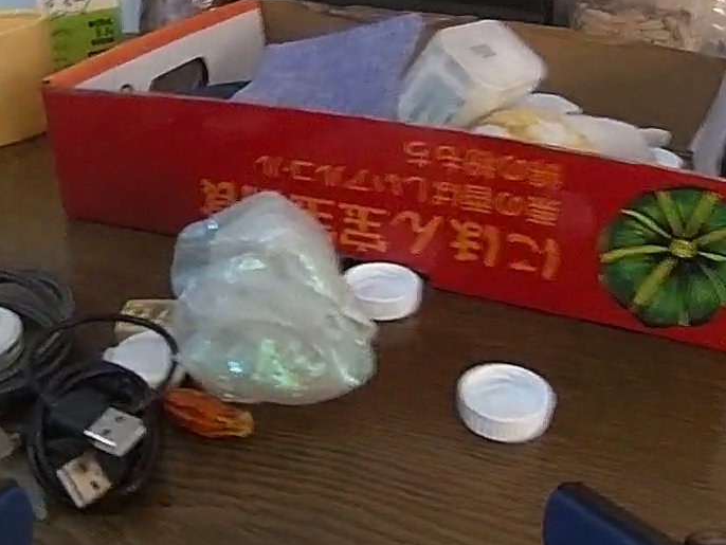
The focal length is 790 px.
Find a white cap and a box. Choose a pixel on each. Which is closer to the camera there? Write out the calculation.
White cap: pixel (501, 400), depth ≈ 24.6 cm
Box: pixel (542, 229), depth ≈ 28.6 cm
Comparison: 24.6 < 28.6
Closer to the camera: white cap
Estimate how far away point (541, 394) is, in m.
0.248
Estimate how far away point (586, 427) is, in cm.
24.8
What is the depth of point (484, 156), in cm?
28.0
